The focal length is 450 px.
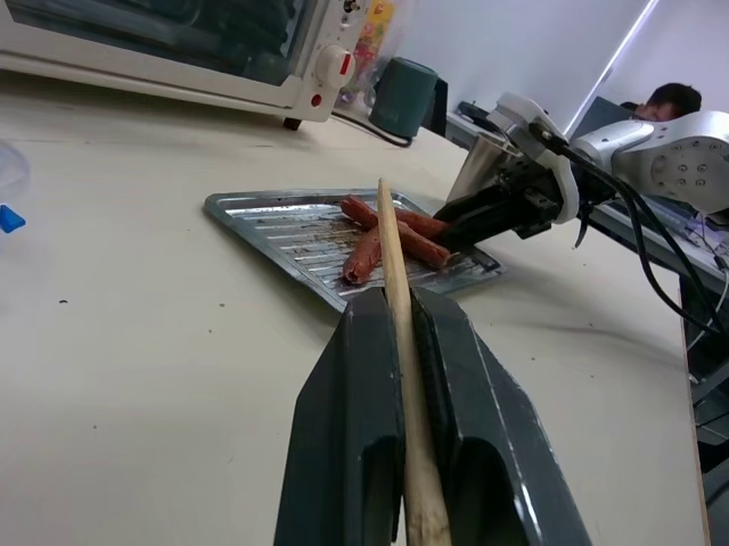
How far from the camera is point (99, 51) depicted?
0.30 m

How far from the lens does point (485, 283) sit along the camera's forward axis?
362 millimetres

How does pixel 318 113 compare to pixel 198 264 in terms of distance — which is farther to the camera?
pixel 318 113

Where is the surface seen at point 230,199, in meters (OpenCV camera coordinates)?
(-0.080, -0.049, 0.287)

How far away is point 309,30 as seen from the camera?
0.42m

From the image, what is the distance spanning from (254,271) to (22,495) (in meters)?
0.14

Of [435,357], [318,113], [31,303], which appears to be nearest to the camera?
[435,357]

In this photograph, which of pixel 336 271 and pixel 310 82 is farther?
pixel 310 82

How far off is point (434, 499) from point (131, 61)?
35.3 cm

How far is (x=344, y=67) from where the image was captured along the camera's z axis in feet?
1.46

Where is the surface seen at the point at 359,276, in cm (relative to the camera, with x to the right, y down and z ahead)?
(0.1, 0.0, 26.3)

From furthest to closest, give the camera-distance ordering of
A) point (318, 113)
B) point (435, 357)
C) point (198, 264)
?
point (318, 113) > point (198, 264) > point (435, 357)

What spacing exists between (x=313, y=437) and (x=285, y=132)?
0.46 meters

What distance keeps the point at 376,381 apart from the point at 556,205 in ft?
1.11

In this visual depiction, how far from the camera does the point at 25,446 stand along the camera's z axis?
0.428ft

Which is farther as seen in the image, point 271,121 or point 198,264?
point 271,121

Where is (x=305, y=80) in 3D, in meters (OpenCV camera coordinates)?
(-0.050, -0.193, 0.439)

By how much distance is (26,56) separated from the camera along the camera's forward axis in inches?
10.89

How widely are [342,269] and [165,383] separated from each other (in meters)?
0.13

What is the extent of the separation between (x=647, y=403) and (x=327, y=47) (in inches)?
16.20

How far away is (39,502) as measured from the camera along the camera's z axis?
0.12 meters

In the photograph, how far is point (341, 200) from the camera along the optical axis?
37.4 centimetres

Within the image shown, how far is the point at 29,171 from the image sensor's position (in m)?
0.23
